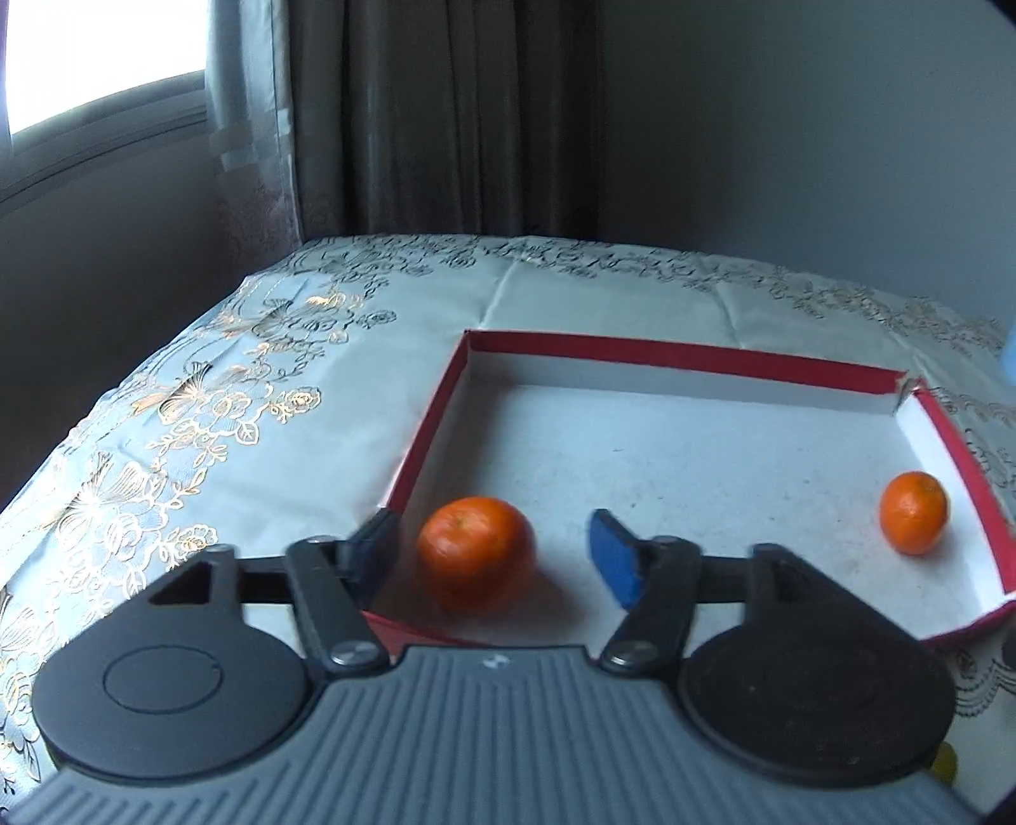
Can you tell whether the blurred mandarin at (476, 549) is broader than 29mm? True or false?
true
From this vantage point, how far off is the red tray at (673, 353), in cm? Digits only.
26.7
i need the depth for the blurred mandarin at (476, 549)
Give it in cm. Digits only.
15.6
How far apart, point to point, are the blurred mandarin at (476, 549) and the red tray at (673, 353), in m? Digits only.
0.177
